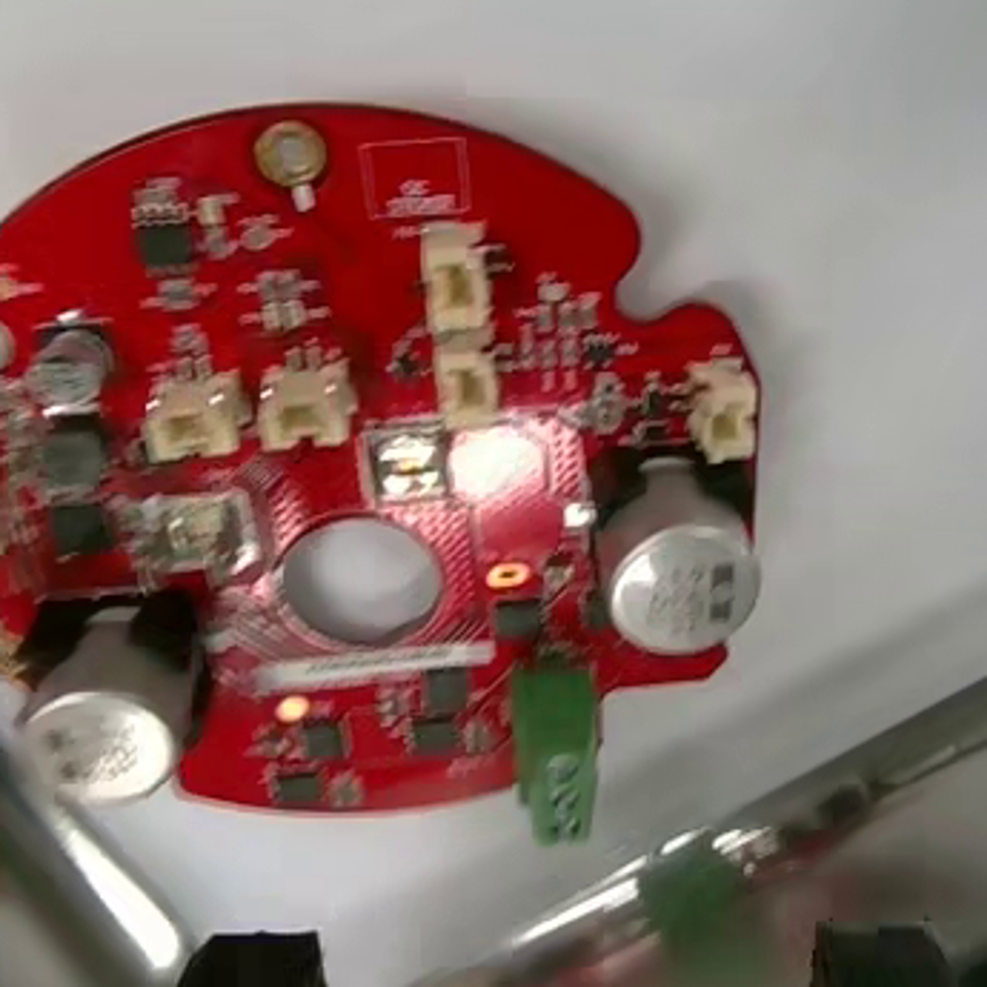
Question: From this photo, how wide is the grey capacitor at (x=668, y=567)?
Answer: Around 0.017 meters, I'd say.

